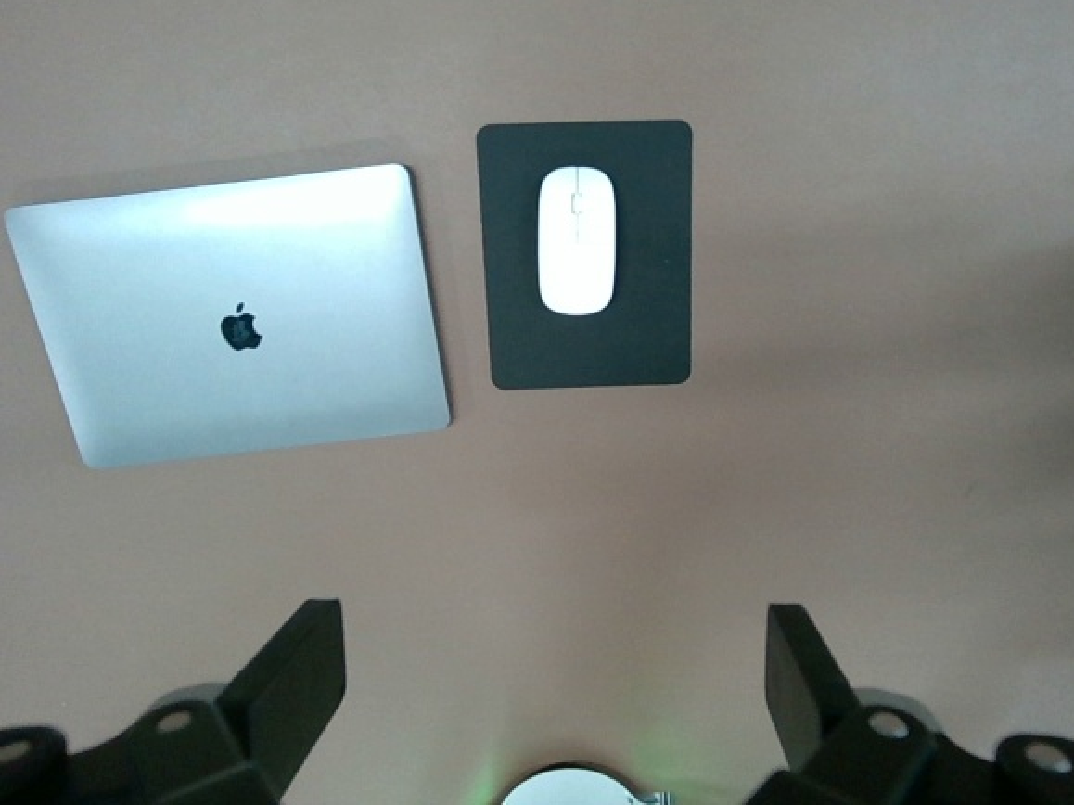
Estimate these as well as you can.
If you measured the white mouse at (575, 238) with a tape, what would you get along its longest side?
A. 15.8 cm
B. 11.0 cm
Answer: B
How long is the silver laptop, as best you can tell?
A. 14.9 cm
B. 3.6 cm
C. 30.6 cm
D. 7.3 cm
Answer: C
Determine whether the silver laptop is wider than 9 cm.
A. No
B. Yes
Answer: B
